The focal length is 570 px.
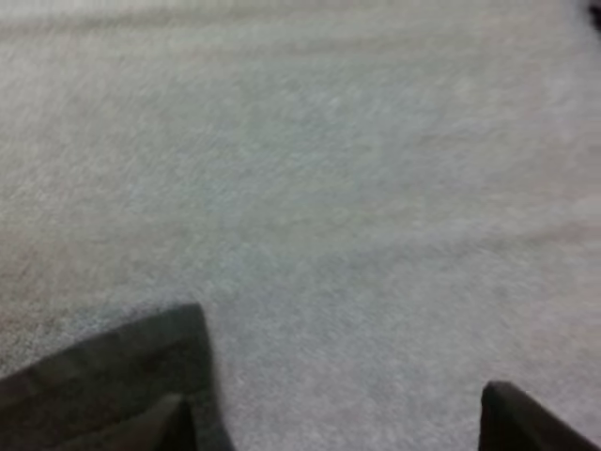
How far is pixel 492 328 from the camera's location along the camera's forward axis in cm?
34.9

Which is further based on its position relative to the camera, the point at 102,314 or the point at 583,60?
the point at 583,60

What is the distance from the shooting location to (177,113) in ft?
1.192

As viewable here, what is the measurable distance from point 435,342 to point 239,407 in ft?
0.392

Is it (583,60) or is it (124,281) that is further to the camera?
(583,60)

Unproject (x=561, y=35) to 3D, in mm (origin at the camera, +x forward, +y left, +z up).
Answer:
(432, -186, 150)

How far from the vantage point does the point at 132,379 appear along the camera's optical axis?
297 millimetres

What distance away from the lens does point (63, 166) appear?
34.0cm

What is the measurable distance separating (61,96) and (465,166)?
0.857 ft

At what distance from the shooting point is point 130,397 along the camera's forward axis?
0.294 m

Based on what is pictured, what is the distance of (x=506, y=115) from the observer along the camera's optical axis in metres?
0.402

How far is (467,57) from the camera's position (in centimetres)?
41.2

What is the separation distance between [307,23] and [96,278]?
0.729 ft

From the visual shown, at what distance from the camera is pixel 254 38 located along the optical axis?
0.390 metres

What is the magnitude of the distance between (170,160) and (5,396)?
157 millimetres

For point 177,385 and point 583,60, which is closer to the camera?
point 177,385

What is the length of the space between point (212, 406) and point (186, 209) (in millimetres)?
115

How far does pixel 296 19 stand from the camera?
0.400 m

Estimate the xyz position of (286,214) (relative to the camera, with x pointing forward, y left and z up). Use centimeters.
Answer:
(35.3, 1.6, 1.3)

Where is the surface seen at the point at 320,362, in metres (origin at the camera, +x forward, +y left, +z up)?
(0.326, -0.005, -0.072)

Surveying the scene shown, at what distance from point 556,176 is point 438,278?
117 mm
